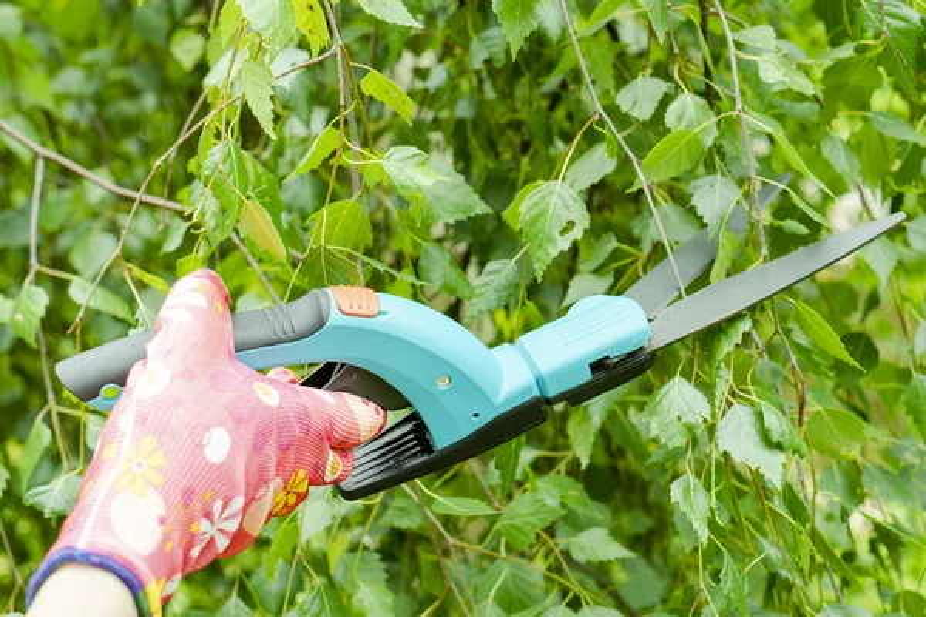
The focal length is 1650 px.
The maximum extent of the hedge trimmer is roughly 13 inches.
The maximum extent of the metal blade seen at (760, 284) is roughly 5 inches.
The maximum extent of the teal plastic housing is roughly 9 inches.
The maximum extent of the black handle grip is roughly 4 inches.
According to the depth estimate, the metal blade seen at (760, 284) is 27 inches from the camera.
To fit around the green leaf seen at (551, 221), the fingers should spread 1 inch.
